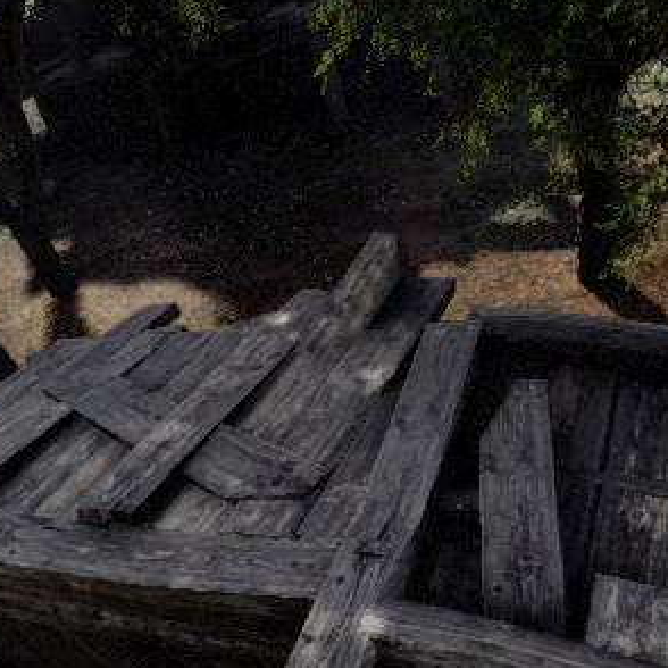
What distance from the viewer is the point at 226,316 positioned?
1278 cm

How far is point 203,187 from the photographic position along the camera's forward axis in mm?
17639

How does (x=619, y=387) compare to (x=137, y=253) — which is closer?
(x=619, y=387)

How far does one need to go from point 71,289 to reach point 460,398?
40.9 ft

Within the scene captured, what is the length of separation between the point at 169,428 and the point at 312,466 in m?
1.26

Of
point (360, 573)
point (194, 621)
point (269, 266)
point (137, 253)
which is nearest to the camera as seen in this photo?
point (360, 573)

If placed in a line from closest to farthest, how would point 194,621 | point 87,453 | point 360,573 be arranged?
1. point 360,573
2. point 194,621
3. point 87,453

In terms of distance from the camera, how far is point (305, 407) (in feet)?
16.3

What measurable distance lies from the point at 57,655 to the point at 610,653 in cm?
470

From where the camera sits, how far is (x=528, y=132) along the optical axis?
1550 cm

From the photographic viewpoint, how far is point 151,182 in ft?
61.3

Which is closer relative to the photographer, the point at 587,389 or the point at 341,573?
the point at 341,573

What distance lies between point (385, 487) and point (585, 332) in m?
1.65

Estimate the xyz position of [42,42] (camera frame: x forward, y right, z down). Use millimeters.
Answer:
(21201, -7655, -7420)

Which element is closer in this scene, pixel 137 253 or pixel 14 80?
pixel 14 80

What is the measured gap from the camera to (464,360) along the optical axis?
4408 mm

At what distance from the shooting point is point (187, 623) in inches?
159

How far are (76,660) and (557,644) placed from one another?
4341mm

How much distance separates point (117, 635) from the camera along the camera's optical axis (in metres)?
4.41

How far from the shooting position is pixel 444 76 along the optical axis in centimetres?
1635

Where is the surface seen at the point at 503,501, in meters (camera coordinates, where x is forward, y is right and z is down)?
(3.60, 0.87, 0.87)

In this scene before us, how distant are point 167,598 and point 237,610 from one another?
0.44 m

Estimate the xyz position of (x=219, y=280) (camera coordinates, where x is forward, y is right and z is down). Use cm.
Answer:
(1394, -211, -87)
